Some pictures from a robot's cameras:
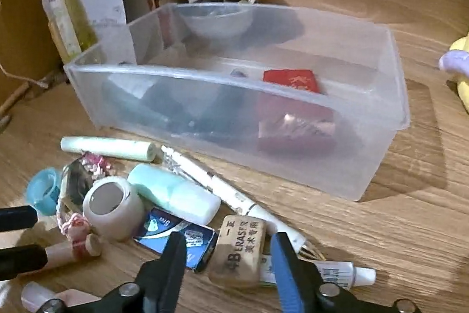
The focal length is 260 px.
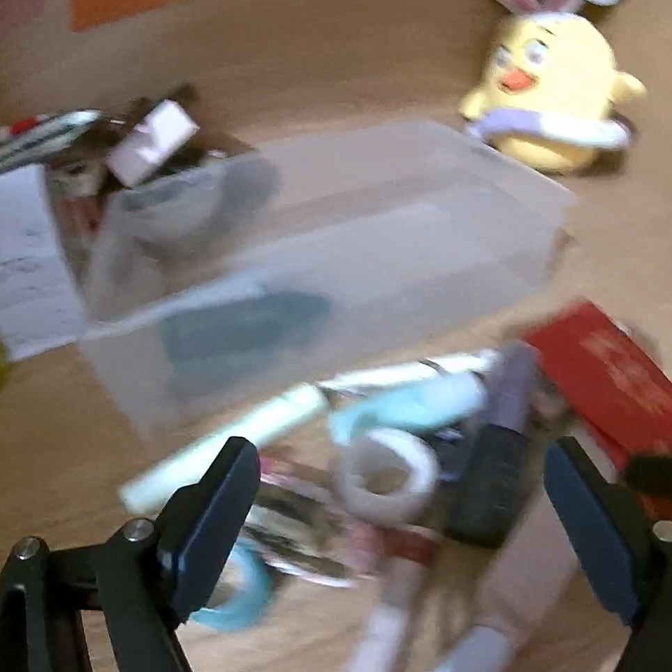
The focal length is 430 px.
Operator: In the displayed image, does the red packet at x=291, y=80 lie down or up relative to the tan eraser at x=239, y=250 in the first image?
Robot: Up
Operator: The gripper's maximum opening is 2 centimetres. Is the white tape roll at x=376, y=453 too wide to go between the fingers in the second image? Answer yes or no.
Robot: Yes
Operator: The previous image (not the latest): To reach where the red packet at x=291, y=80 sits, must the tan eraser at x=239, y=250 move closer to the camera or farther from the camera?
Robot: Farther
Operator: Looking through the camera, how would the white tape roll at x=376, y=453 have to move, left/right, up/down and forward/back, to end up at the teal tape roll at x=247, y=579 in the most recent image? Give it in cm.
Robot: Left by 4.6 centimetres, down by 4.1 centimetres and back by 3.9 centimetres
